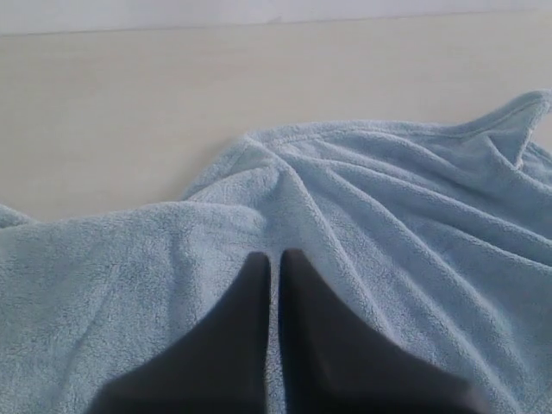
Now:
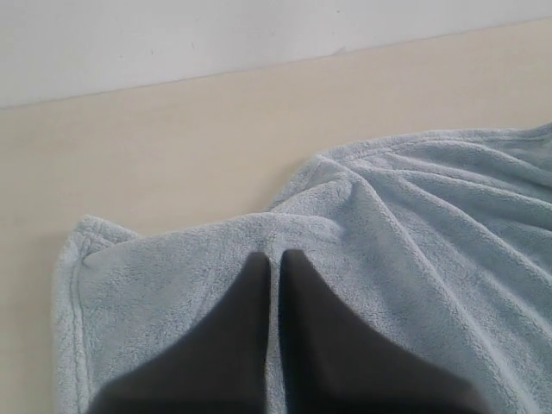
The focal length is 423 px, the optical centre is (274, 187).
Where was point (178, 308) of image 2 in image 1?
[74, 309]
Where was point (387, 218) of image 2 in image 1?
[312, 211]
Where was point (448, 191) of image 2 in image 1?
[372, 184]
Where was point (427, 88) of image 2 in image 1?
[359, 73]
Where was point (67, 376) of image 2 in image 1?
out of view
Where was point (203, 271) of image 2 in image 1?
[106, 267]
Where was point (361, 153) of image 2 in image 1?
[291, 137]
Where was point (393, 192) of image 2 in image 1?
[319, 183]
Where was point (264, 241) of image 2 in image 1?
[180, 233]
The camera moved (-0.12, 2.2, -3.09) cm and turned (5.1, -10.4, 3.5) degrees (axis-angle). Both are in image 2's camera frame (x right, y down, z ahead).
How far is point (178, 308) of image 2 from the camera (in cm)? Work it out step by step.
Match in image 1: (74, 309)
Lens distortion: small
Corrected for the turn = (74, 309) rotated by (-5.1, 10.4, -3.5) degrees = (165, 351)
Shift in y = 351 - 308 = 43 px
Pixels from centre = 351 - 187 = 164 px
Depth = (focal length * move down - pixels from centre * move ahead) / shift = (423 * 2.2 - 164 * (-3.09)) / 43 = (930.6 - (-506.76)) / 43 = 1437.36 / 43 = 33.4 cm
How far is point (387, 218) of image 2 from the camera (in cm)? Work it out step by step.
Match in image 1: (312, 211)
Lens distortion: small
Corrected for the turn = (312, 211) rotated by (-5.1, 10.4, -3.5) degrees = (395, 246)
Shift in y = 246 - 218 = 28 px
Pixels from centre = 246 - 187 = 59 px
Depth = (focal length * move down - pixels from centre * move ahead) / shift = (423 * 2.2 - 59 * (-3.09)) / 28 = (930.6 - (-182.31)) / 28 = 1112.91 / 28 = 39.7 cm
